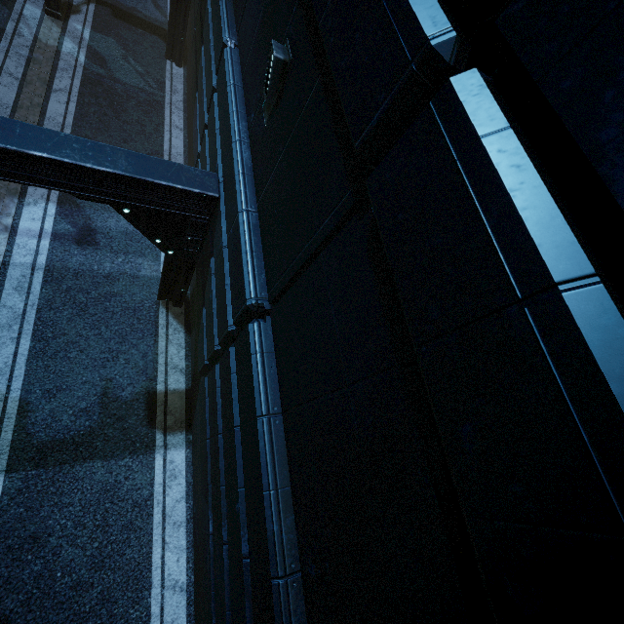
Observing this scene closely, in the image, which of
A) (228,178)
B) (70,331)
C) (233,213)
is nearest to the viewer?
(233,213)

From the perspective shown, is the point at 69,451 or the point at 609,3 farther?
the point at 69,451

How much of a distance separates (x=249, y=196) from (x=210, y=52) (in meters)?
5.71

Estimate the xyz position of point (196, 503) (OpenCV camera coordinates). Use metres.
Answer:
(-2.73, 4.52, 7.36)

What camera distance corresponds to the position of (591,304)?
1.04m

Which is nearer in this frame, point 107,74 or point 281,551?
point 281,551

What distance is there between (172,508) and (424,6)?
31.4ft

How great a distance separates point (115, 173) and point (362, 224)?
4691mm

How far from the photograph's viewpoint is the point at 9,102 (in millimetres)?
9828

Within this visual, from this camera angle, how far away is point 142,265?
9.67m

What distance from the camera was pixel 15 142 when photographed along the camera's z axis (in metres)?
4.46

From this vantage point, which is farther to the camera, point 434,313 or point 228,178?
point 228,178

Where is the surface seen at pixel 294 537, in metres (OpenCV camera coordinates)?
(-0.17, 2.30, 3.18)

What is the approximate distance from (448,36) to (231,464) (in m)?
4.84

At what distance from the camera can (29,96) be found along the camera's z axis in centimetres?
1020

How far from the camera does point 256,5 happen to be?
5.18 m

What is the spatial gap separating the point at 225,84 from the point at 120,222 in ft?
20.0

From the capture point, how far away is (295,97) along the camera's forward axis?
3621 millimetres

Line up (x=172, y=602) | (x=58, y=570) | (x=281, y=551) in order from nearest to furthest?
(x=281, y=551) → (x=58, y=570) → (x=172, y=602)

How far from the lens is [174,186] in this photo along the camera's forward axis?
5465 mm

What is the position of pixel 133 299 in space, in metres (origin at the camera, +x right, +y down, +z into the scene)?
(-5.23, -0.36, 9.12)

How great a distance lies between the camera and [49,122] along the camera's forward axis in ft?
33.4

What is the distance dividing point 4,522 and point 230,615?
17.8 ft
